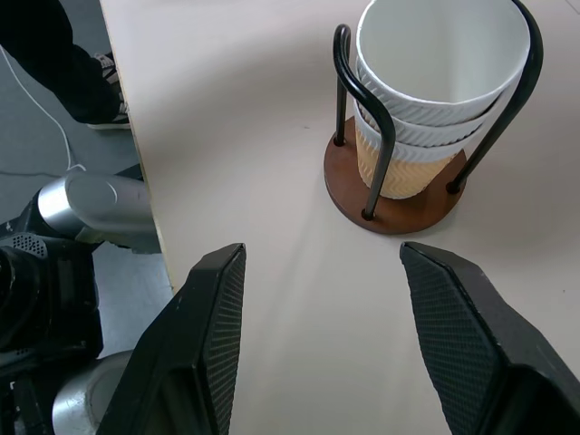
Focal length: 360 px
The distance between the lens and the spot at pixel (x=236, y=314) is 8.6 cm.
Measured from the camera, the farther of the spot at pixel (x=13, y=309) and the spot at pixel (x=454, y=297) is the spot at pixel (x=13, y=309).
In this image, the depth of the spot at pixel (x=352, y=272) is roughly 25.2 cm.
